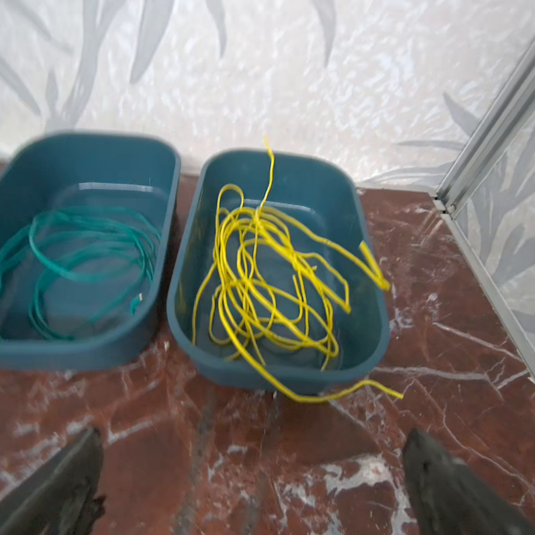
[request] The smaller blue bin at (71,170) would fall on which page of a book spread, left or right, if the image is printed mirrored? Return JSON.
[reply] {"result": "right"}
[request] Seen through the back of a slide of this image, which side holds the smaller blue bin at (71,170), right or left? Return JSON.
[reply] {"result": "right"}
